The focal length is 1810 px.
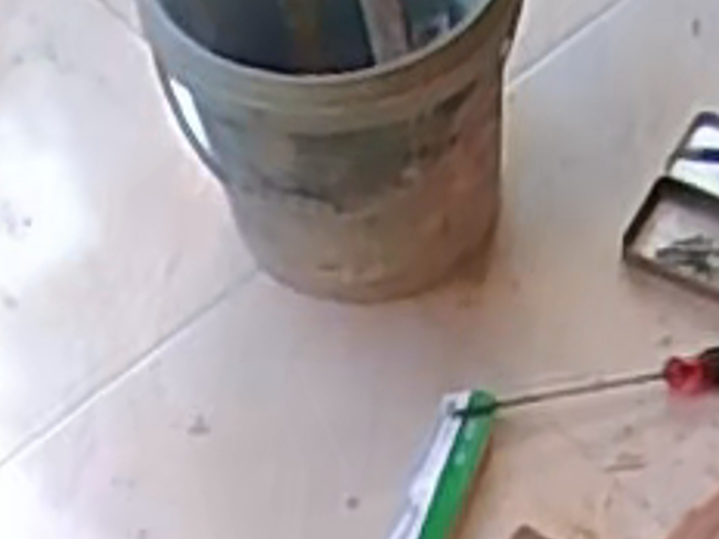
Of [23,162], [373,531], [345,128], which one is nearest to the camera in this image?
[345,128]

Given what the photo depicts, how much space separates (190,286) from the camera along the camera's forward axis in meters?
1.71

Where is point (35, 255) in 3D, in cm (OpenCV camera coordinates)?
(-31.4, -1.5, 182.4)

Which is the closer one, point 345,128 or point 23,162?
point 345,128

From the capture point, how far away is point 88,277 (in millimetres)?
1788

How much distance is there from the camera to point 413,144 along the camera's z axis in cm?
150.1

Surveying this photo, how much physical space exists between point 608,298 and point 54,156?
0.59 meters

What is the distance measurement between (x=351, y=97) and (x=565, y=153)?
41.4 cm

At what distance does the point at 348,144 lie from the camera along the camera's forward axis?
1.45 m

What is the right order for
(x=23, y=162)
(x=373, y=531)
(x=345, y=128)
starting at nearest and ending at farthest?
(x=345, y=128) < (x=373, y=531) < (x=23, y=162)

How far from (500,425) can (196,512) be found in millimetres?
275

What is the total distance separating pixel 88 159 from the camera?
6.147 feet

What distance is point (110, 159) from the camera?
1874mm

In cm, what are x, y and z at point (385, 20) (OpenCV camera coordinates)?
(2.5, -23.7, 171.9)

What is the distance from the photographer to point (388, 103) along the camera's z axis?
1413 mm

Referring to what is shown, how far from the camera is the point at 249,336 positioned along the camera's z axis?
1690 mm

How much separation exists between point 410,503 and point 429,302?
0.21 m

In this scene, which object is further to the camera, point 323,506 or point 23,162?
point 23,162

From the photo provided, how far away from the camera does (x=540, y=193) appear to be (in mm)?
1732

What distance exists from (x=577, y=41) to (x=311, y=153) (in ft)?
1.47

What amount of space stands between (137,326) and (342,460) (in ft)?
0.78

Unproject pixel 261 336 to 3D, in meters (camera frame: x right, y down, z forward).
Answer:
(-0.088, 0.061, 1.687)
